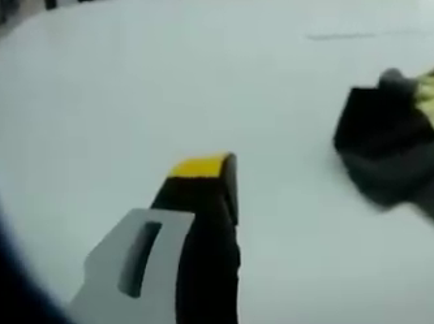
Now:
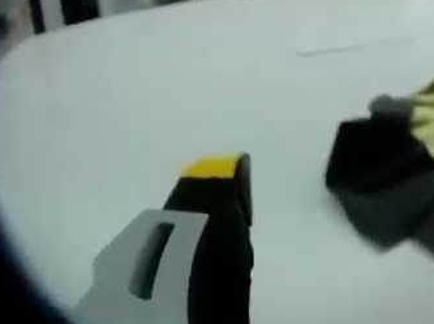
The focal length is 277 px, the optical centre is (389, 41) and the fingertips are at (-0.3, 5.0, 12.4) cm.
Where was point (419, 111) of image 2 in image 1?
[424, 88]
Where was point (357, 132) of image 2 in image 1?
[366, 98]
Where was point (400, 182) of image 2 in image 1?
[401, 151]
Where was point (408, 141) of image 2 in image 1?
[412, 113]
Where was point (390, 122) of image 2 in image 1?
[396, 93]
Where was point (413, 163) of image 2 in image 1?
[417, 134]
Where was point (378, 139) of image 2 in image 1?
[385, 108]
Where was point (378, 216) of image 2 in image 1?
[380, 179]
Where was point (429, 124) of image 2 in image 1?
[433, 100]
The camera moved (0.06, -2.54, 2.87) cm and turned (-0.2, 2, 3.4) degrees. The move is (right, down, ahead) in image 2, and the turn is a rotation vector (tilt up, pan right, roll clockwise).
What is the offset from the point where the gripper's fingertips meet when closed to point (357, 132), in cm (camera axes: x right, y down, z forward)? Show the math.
Same point in image 1: (366, 98)
Lens distortion: too large to triangulate
Depth by eye: about 24.1 cm
Right of the camera: about -2.9 cm
Down from the camera: about 8.2 cm
Offset = (right, down, depth) - fingertips = (-2.9, 8.2, 24.1) - (-0.3, 5.0, 12.4) = (-2.6, 3.2, 11.7) cm
Would the fingertips close on that exact spot? no
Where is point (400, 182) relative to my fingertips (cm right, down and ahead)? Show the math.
Same point in image 1: (401, 151)
Lens distortion: too large to triangulate
Depth by eye: about 23.9 cm
Right of the camera: about 1.0 cm
Down from the camera: about 13.4 cm
Offset = (right, down, depth) - fingertips = (1.0, 13.4, 23.9) - (-0.3, 5.0, 12.4) = (1.3, 8.4, 11.5) cm
Would the fingertips close on that exact spot? no
